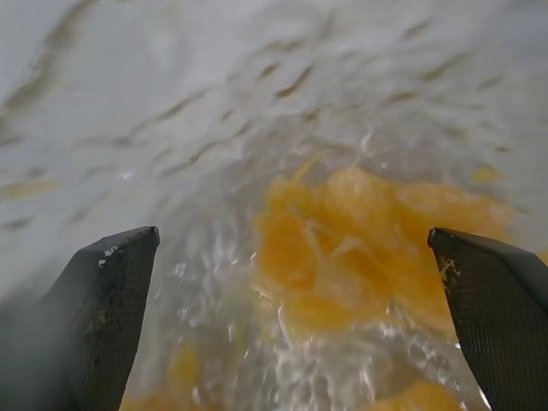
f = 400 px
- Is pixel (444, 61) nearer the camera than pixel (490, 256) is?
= No
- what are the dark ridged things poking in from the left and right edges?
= they're the two fingers of the gripper.
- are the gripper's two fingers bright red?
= no, they're black
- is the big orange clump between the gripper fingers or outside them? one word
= between
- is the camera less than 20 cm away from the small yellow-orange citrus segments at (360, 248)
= Yes
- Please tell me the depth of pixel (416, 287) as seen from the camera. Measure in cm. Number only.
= 11.0
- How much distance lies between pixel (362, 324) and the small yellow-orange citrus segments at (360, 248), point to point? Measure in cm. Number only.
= 2.1
